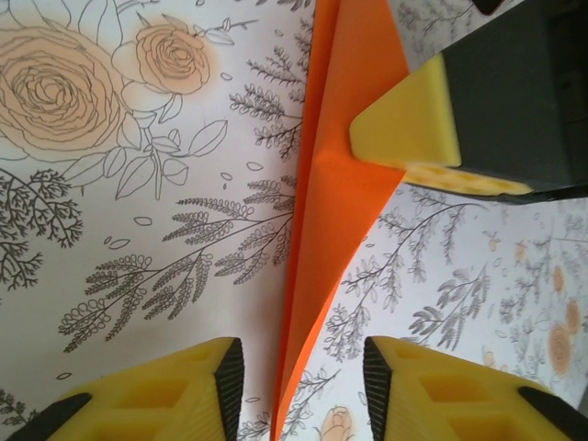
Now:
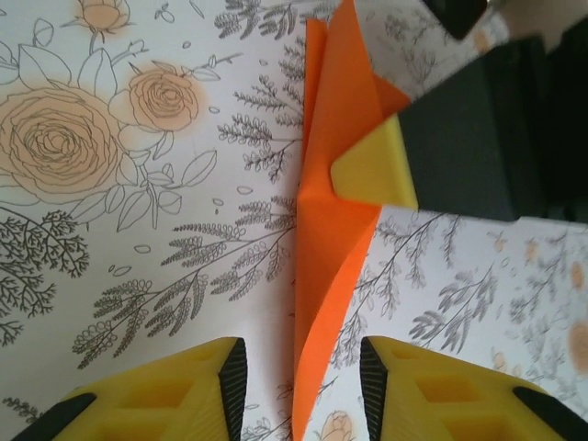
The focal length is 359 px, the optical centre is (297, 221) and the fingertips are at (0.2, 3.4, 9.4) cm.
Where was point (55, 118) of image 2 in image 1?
[50, 64]
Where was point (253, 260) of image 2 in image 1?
[260, 242]
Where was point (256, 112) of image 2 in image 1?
[270, 84]
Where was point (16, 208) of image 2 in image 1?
[1, 162]
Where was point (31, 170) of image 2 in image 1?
[19, 120]
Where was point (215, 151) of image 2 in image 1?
[226, 121]
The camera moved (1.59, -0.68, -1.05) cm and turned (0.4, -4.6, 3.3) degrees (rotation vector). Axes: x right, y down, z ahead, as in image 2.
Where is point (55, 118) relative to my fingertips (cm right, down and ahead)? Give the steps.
Same point in image 1: (50, 64)
Lens distortion: small
With the camera's turn undone = (50, 64) rotated by (-0.4, 4.6, -3.3) degrees = (83, 88)
Parallax in y = 88 - 118 = -30 px
Pixels from centre = 88 - 221 = -133 px
Depth = (focal length × move down - pixels from centre × move ahead) / parallax = (359 × (-0.68) - (-133) × (-1.05)) / (-30) = (-244.12 - 139.65) / (-30) = -383.77 / (-30) = 12.8 cm
Right of the camera = (x - centre x) × depth / focal length = (55 - 297) × 12.8 / 359 = -8.6 cm
Down from the camera = (y - centre y) × depth / focal length = (118 - 221) × 12.8 / 359 = -3.7 cm
Offset = (right, down, depth) - fingertips = (-8.6, -3.7, 12.8) - (0.2, 3.4, 9.4) = (-8.8, -7.1, 3.4) cm
Would the fingertips close on that exact spot? no
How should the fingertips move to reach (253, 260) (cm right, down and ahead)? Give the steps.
Same point in image 1: (260, 242)
Lens distortion: small
With the camera's turn undone = (260, 242) rotated by (-0.4, 4.6, -3.3) degrees = (290, 246)
Parallax in x = 290 - 253 = 37 px
Pixels from centre = 290 - 297 = -7 px
Depth = (focal length × move right - pixels from centre × move ahead) / parallax = (359 × 1.59 - (-7) × (-1.05)) / 37 = (570.81 - 7.35) / 37 = 563.46 / 37 = 15.2 cm
Right of the camera = (x - centre x) × depth / focal length = (253 - 297) × 15.2 / 359 = -1.9 cm
Down from the camera = (y - centre y) × depth / focal length = (260 - 221) × 15.2 / 359 = 1.7 cm
Offset = (right, down, depth) - fingertips = (-1.9, 1.7, 15.2) - (0.2, 3.4, 9.4) = (-2.1, -1.7, 5.8) cm
Would the fingertips close on that exact spot? no
